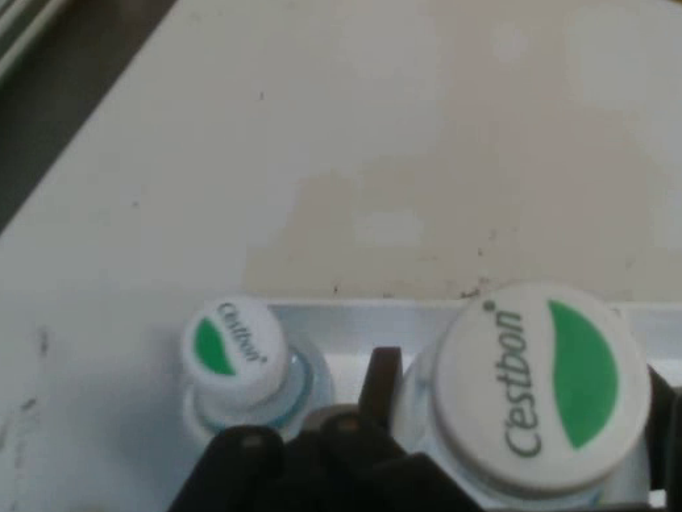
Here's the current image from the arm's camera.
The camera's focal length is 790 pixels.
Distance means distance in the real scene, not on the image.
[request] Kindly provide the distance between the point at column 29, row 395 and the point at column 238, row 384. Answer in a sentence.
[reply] The segment joining the point at column 29, row 395 and the point at column 238, row 384 has a length of 24.1cm.
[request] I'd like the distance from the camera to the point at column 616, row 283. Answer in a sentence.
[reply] Looking through the camera, the point at column 616, row 283 is about 46.5cm away.
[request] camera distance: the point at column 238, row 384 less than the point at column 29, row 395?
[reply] yep
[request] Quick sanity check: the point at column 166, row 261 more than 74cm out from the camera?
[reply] nope
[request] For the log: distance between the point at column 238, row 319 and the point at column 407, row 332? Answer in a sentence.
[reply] From the point at column 238, row 319 to the point at column 407, row 332 it is 17.0cm.
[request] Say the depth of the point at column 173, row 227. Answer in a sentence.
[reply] Along the camera's viewing axis, the point at column 173, row 227 is 48.8cm out.
